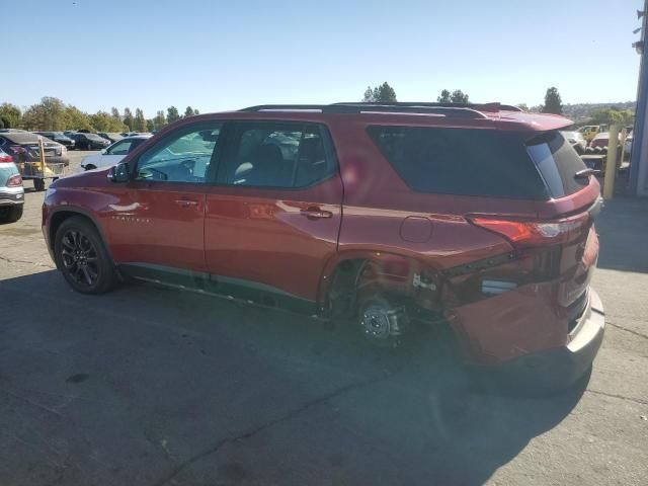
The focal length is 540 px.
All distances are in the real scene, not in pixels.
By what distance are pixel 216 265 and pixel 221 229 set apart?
0.32 m

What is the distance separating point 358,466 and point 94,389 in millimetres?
1859

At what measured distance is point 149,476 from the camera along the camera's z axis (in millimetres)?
2697

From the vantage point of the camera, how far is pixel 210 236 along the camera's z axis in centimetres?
438

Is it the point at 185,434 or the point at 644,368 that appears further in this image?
the point at 644,368

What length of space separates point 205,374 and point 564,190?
8.68 ft

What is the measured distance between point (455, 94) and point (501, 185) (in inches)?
3145

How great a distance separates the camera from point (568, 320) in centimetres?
325

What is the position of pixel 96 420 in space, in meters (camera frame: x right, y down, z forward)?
(-1.34, 1.05, 3.18)

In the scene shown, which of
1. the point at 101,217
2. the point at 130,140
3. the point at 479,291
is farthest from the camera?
the point at 130,140

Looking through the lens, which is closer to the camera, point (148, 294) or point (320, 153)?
point (320, 153)

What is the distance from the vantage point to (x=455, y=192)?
3324 mm

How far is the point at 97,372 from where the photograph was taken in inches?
149

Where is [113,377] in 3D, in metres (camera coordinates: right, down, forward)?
(-1.45, 0.93, 3.72)

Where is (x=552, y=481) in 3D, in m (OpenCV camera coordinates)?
(1.13, 1.18, 2.68)

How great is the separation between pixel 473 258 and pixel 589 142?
3148 cm

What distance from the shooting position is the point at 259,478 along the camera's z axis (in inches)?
106

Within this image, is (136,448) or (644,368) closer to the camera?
(136,448)

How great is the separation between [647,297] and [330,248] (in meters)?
3.73

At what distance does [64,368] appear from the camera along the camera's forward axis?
12.6 ft

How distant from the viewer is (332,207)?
373 centimetres

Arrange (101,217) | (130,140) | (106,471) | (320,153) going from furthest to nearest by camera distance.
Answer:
(130,140) > (101,217) > (320,153) > (106,471)

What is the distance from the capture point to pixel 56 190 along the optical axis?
541 centimetres
